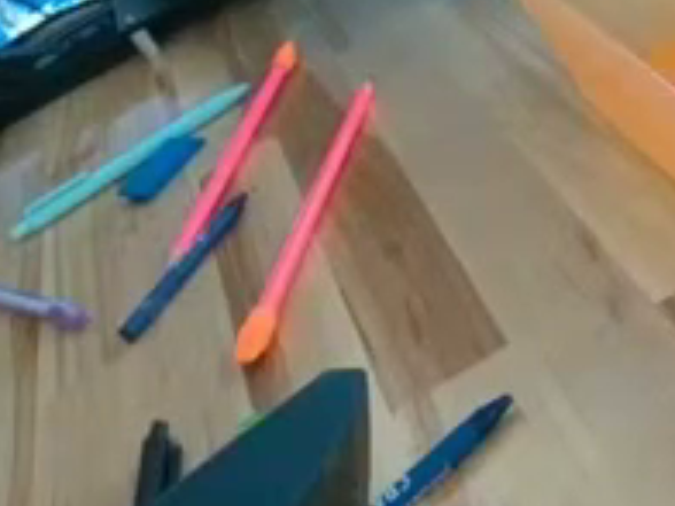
(1) By how much does the camera's distance to the point at column 115, row 166 exceed its distance to the point at column 542, row 442? Answer in a sentence.
Solution: The point at column 115, row 166 sits 12 inches further back.
(2) depth from camera for the point at column 456, row 438
Tell me briefly.
Solution: 13 inches.
(3) Which is closer to the camera if you compare the point at column 618, row 283 and the point at column 359, row 115? Answer in a sentence.
Solution: It looks like the point at column 618, row 283 is nearer.
